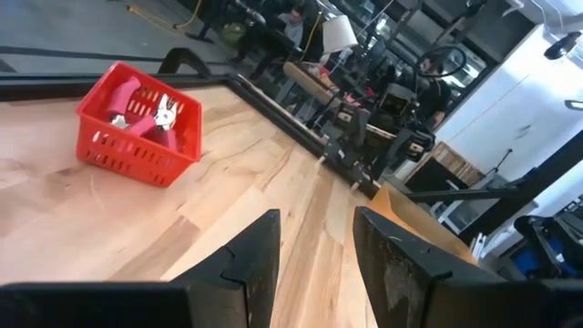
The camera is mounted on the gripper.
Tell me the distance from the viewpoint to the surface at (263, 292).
0.072 m

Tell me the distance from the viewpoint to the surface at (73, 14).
2.539 m

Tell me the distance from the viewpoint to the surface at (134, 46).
2.792 m

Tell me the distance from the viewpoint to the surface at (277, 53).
3.900 m

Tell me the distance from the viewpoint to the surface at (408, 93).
0.542 m

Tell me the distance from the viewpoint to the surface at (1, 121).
0.266 m

